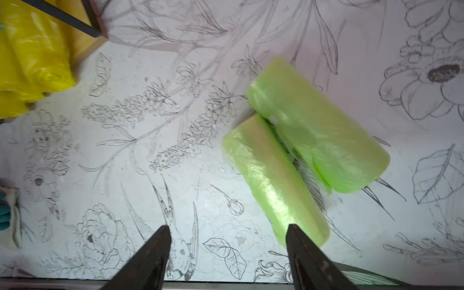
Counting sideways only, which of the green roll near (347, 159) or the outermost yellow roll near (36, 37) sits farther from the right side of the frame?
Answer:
the outermost yellow roll
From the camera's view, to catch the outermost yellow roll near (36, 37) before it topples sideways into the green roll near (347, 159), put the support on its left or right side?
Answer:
right
